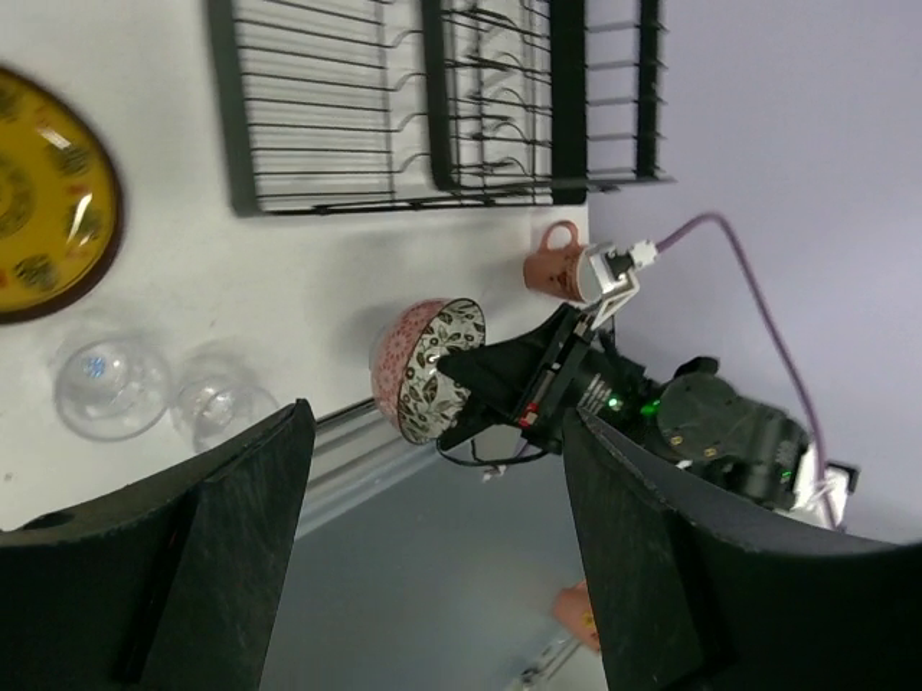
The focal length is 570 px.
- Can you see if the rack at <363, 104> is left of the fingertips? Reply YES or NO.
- YES
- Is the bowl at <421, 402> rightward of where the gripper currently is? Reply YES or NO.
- NO
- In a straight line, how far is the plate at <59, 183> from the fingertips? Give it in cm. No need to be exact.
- 34 centimeters
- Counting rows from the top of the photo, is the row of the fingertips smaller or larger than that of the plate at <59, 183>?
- larger
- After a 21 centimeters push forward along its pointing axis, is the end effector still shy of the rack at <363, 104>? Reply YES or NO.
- YES
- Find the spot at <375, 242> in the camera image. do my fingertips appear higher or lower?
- lower
